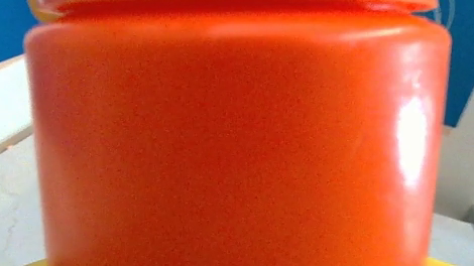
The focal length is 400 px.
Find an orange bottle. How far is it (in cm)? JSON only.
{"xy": [238, 77], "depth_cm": 4.4}
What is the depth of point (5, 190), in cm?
51.0
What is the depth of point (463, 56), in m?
0.580
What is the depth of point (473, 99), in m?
0.598
